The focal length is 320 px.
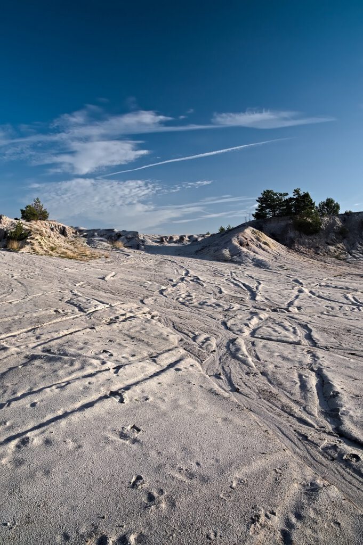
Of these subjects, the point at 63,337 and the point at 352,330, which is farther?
the point at 352,330

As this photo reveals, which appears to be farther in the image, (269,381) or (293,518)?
(269,381)

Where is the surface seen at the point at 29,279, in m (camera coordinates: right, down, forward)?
(-4.66, 0.20, 9.66)

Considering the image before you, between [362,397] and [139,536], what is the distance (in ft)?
9.82

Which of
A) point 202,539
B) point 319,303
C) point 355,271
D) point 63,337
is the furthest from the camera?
point 355,271

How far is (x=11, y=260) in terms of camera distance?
1222cm

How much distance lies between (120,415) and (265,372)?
7.32ft

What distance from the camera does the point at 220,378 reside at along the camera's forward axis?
4410mm

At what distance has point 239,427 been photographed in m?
3.27

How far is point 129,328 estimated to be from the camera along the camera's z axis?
20.3ft

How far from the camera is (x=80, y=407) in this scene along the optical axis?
3.46 metres

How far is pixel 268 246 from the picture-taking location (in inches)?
812

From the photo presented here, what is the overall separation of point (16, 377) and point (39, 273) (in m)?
7.22

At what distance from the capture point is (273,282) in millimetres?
12109

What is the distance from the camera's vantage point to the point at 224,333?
6.34 m

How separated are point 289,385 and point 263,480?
1.79 metres

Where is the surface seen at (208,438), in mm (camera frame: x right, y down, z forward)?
(265, 1621, 3086)

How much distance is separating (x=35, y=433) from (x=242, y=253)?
16.8m

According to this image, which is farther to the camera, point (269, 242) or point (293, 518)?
point (269, 242)

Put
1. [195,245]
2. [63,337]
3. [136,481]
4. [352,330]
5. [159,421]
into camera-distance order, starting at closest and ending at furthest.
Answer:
1. [136,481]
2. [159,421]
3. [63,337]
4. [352,330]
5. [195,245]

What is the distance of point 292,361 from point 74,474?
355 cm

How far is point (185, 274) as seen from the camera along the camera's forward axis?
12625mm

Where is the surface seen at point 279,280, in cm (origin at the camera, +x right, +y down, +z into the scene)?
(393, 33, 1266)
